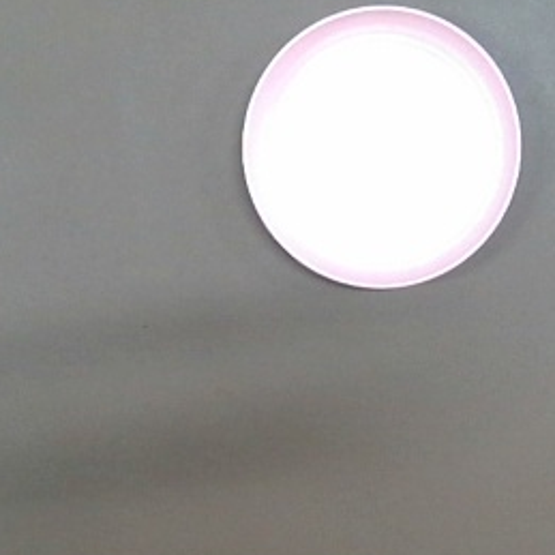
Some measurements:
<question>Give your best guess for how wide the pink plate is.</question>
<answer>198 mm</answer>
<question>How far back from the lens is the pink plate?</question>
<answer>599 mm</answer>
